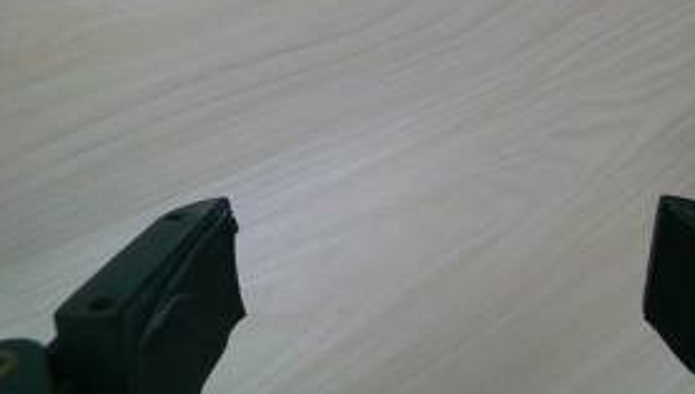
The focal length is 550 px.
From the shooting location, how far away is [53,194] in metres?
0.253

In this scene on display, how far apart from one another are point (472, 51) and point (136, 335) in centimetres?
29.4

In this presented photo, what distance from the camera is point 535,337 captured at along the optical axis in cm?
27.3

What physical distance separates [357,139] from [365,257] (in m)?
0.064

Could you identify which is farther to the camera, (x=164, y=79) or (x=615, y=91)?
(x=615, y=91)

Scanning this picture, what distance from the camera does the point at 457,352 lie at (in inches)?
10.35

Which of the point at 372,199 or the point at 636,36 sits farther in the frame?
the point at 636,36

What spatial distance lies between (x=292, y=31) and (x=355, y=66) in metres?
0.040

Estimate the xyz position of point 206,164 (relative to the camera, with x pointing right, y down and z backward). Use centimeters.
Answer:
(-6.8, -1.6, -27.1)

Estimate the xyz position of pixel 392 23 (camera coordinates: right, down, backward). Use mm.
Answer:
(27, -102, -319)

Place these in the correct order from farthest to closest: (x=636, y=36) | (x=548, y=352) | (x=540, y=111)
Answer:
(x=636, y=36) > (x=540, y=111) > (x=548, y=352)

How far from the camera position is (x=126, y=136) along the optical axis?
0.878ft

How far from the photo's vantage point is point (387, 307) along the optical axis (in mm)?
264

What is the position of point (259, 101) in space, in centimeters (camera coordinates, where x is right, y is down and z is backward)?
(-4.5, -5.0, -28.7)

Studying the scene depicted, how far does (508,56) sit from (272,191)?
16.9 cm

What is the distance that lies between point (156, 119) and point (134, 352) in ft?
0.733

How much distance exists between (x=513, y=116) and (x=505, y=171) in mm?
37

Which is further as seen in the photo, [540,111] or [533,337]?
[540,111]

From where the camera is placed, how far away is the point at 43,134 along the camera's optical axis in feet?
0.855

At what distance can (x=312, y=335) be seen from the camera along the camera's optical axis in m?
0.254

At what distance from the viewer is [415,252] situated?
10.86 inches

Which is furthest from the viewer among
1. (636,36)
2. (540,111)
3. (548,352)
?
(636,36)

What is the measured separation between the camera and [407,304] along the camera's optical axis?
0.266 metres
